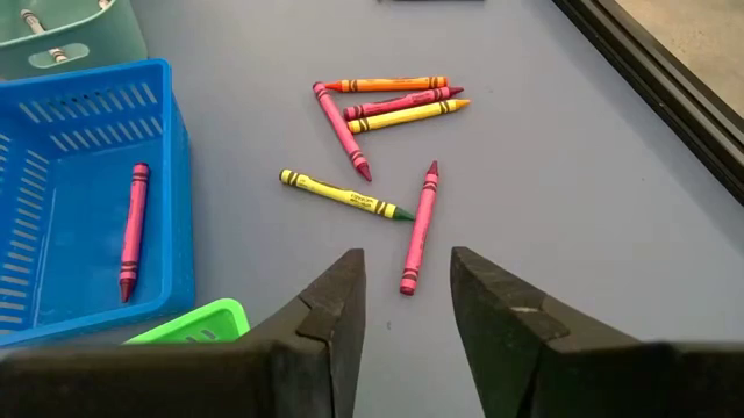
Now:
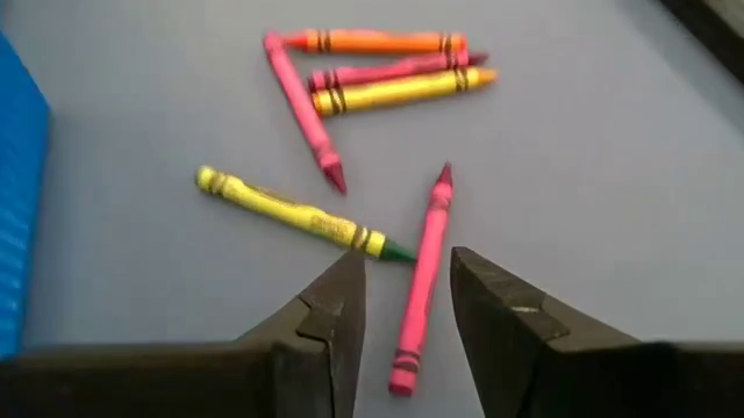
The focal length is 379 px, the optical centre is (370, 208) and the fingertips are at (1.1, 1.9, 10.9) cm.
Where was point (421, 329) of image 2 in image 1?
[418, 257]
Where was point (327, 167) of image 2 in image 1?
[358, 166]
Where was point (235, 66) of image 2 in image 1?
[296, 106]
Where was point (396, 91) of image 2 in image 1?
[401, 115]
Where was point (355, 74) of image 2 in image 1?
[374, 107]
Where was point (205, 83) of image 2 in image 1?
[279, 117]
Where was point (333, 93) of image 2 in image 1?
[360, 119]
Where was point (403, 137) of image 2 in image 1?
[407, 145]
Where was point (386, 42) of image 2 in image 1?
[393, 85]
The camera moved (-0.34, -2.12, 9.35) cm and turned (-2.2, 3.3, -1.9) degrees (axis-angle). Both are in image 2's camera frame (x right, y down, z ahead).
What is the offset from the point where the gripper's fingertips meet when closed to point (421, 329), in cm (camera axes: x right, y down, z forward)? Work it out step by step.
Match in image 1: (418, 257)
Lens distortion: small
Corrected for the turn = (418, 257) rotated by (2.2, -3.3, 1.9) degrees = (394, 243)
Parallax in y = 243 - 329 = -86 px
Pixels from centre = 243 - 208 = 35 px
Depth = (focal length * move down - pixels from centre * move ahead) / parallax = (379 * (-2.12) - 35 * 9.35) / (-86) = (-803.48 - 327.25) / (-86) = -1130.73 / (-86) = 13.1 cm
Right of the camera = (x - centre x) * depth / focal length = (421 - 370) * 13.1 / 379 = 1.8 cm
Down from the camera = (y - centre y) * depth / focal length = (329 - 208) * 13.1 / 379 = 4.2 cm
From the fingertips = (right, down, depth) - fingertips = (1.8, 4.2, 13.1) - (1.1, 1.9, 10.9) = (0.7, 2.3, 2.2) cm
Between the fingers? no
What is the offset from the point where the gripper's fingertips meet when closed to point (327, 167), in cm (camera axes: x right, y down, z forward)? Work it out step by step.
Match in image 1: (358, 166)
Lens distortion: small
Corrected for the turn = (358, 166) rotated by (2.2, -3.3, 1.9) degrees = (338, 150)
Parallax in y = 150 - 167 = -17 px
Pixels from centre = 150 - 208 = -58 px
Depth = (focal length * move down - pixels from centre * move ahead) / parallax = (379 * (-2.12) - (-58) * 9.35) / (-17) = (-803.48 - (-542.3)) / (-17) = -261.18 / (-17) = 15.4 cm
Right of the camera = (x - centre x) * depth / focal length = (327 - 370) * 15.4 / 379 = -1.7 cm
Down from the camera = (y - centre y) * depth / focal length = (167 - 208) * 15.4 / 379 = -1.7 cm
From the fingertips = (right, down, depth) - fingertips = (-1.7, -1.7, 15.4) - (1.1, 1.9, 10.9) = (-2.8, -3.6, 4.5) cm
Between the fingers? no
